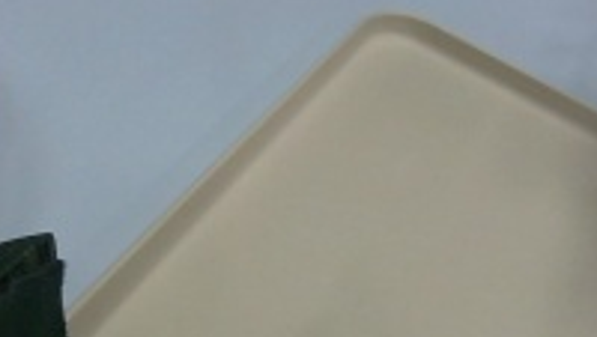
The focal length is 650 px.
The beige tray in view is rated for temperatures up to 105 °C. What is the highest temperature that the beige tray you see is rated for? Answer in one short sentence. The beige tray is rated for up to 105 °C.
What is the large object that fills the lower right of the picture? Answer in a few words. A cream-coloured tray
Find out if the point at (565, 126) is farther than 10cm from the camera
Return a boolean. true
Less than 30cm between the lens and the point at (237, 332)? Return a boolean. true
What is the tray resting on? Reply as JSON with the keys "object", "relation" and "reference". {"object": "tray", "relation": "on", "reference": "pale blue-grey surface"}
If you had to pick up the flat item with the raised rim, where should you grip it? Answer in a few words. By its raised rim
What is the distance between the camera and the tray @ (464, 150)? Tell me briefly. 32cm.
